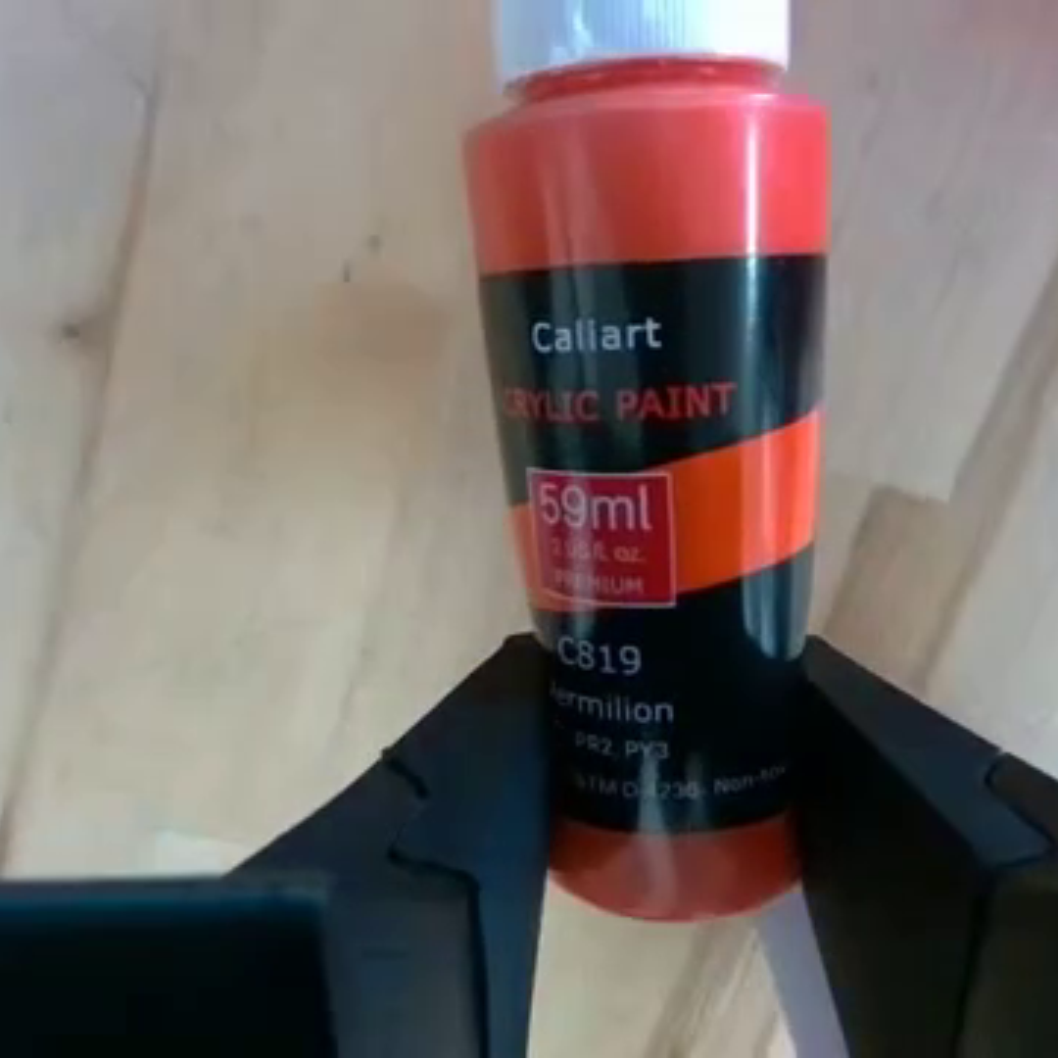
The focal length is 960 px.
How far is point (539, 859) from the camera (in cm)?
8.5
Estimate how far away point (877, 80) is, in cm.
13.5
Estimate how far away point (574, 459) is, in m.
0.08
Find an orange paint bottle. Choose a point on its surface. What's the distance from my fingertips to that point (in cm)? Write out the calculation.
Where the fingertips would meet: pixel (683, 686), depth ≈ 10.9 cm
Orange paint bottle: pixel (650, 442), depth ≈ 8.0 cm
Forward = object depth − fingertip depth = 8.0 − 10.9 = -2.9 cm
Right of the fingertips ≈ -0.6 cm
Down from the fingertips ≈ -2.5 cm
Distance = √(forward² + right² + down²) = √((-2.9)² + (-0.6)² + (-2.5)²) = 3.9 cm
